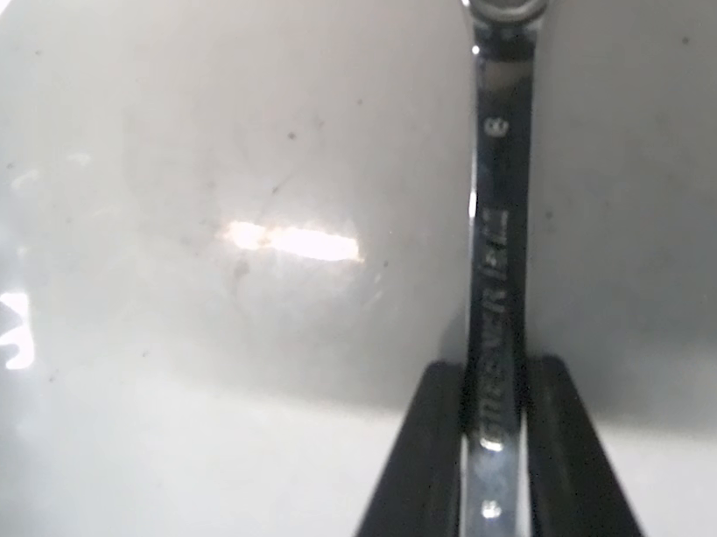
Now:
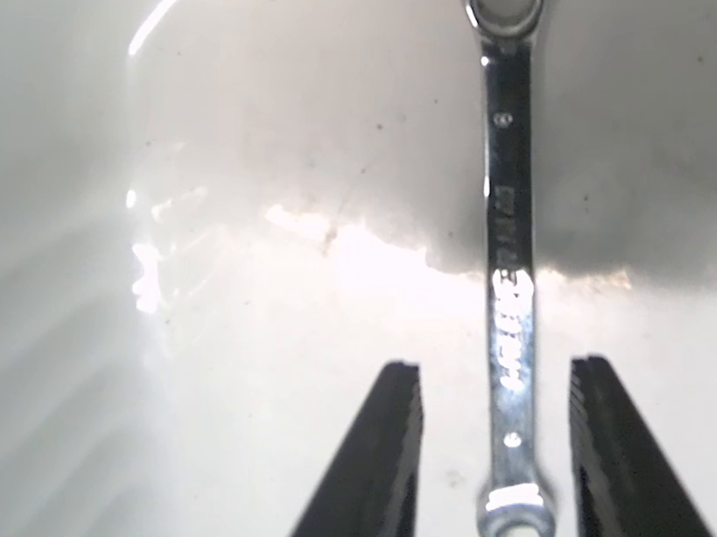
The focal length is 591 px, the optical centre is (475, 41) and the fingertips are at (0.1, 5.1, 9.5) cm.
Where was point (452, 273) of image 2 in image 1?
[387, 310]
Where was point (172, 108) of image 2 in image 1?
[34, 120]
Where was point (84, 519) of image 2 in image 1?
out of view
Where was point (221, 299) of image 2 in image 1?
[113, 350]
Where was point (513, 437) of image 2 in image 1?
[491, 507]
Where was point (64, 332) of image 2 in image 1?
out of view
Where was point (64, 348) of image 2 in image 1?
out of view
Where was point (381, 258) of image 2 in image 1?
[301, 295]
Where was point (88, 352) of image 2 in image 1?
out of view
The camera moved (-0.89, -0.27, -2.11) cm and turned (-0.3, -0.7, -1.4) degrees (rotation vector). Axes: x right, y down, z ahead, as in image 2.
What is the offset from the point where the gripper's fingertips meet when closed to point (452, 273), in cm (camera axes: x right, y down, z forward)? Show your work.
Same point in image 1: (387, 310)
Lens distortion: small
With the camera's turn undone = (387, 310) rotated by (0.3, 0.7, 1.4) degrees = (388, 304)
Shift in x = 388 − 452 = -64 px
Pixels from centre = 388 − 475 = -87 px
Depth = (focal length × move right − pixels from centre × move ahead) ÷ shift = (591 × (-0.89) − (-87) × (-2.11)) ÷ (-64) = (-525.99 − 183.57) ÷ (-64) = -709.56 ÷ (-64) = 11.1 cm
Right of the camera ≈ -0.4 cm
Down from the camera ≈ 4.1 cm
From the fingertips = (right, down, depth) − fingertips = (-0.4, 4.1, 11.1) − (0.1, 5.1, 9.5) = (-0.5, -1.0, 1.6) cm
Between the fingers? no
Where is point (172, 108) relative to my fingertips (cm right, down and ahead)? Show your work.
Same point in image 1: (34, 120)
Lens distortion: small
With the camera's turn undone = (34, 120) rotated by (0.3, 0.7, 1.4) degrees = (44, 106)
Shift in x = 44 − 172 = -128 px
Pixels from centre = 44 − 475 = -431 px
Depth = (focal length × move right − pixels from centre × move ahead) ÷ shift = (591 × (-0.89) − (-431) × (-2.11)) ÷ (-128) = (-525.99 − 909.41) ÷ (-128) = -1435.4 ÷ (-128) = 11.2 cm
Right of the camera = (x − centre x) × depth ÷ focal length = (172 − 475) × 11.2 ÷ 591 = -5.7 cm
Down from the camera = (y − centre y) × depth ÷ focal length = (108 − 41) × 11.2 ÷ 591 = 1.3 cm
From the fingertips = (right, down, depth) − fingertips = (-5.7, 1.3, 11.2) − (0.1, 5.1, 9.5) = (-5.8, -3.8, 1.7) cm
Between the fingers? no
